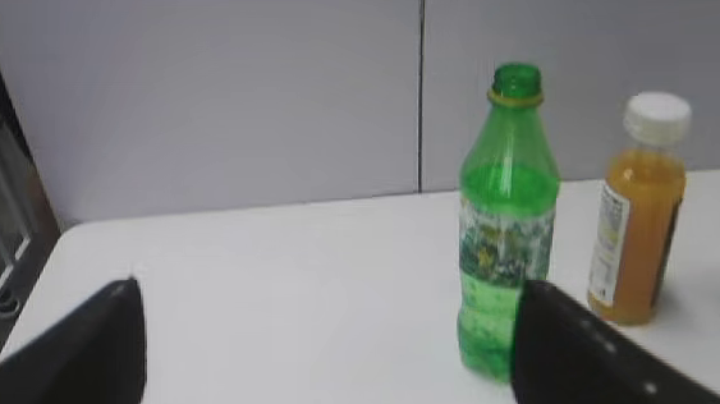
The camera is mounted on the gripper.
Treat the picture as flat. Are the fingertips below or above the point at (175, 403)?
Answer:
Above.
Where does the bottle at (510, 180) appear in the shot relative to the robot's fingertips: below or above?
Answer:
Above.
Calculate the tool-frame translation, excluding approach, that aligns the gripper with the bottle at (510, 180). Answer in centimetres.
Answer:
11.2 centimetres to the right, 6.9 centimetres down.
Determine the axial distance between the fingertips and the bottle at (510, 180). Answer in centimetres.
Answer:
About 24.4 centimetres.
